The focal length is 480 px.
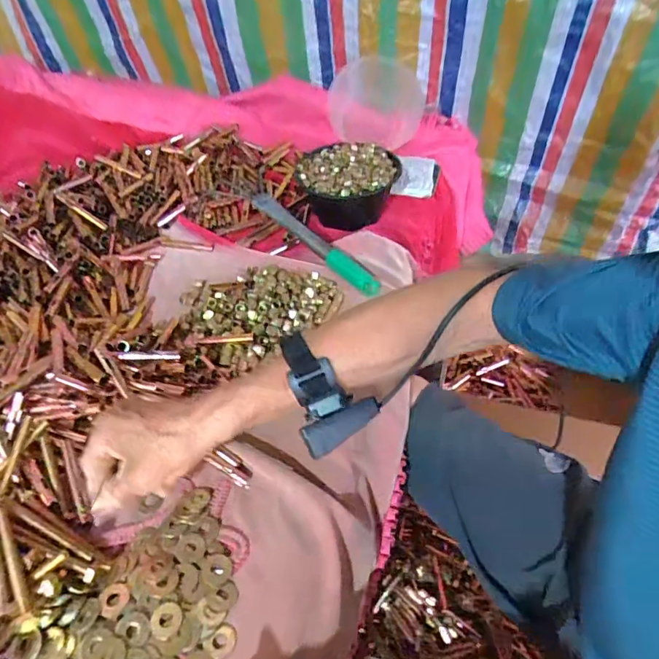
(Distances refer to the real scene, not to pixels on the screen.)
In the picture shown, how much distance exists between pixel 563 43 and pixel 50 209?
33.84 inches

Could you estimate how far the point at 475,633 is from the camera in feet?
2.155

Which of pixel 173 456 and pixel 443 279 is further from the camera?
pixel 443 279

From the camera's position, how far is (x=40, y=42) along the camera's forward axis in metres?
1.032

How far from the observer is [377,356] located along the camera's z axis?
0.389 meters

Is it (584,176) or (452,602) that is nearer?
(452,602)

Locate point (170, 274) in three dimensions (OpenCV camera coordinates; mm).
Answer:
(-236, -82, 712)

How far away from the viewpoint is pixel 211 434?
37.2 cm

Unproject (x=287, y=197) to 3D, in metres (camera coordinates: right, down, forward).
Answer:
(-0.073, -0.230, 0.834)

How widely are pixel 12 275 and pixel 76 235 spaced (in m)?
0.097

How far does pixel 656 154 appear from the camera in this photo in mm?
844

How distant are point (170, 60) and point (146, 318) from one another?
0.625 metres

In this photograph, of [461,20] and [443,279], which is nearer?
[443,279]

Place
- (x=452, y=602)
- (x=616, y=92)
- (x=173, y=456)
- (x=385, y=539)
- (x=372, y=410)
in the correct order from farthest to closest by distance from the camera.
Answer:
(x=616, y=92) → (x=452, y=602) → (x=385, y=539) → (x=372, y=410) → (x=173, y=456)

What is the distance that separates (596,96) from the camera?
2.753 ft

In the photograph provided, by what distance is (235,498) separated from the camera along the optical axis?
455mm

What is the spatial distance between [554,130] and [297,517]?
2.847 ft

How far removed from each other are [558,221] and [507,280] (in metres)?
0.792

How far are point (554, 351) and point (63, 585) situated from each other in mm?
422

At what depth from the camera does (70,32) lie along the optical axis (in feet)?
3.247

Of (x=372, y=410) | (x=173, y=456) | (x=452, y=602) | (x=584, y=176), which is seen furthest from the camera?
(x=584, y=176)

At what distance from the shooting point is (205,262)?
71.9 cm

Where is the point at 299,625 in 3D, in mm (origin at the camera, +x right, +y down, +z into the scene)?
(-24, 240, 387)
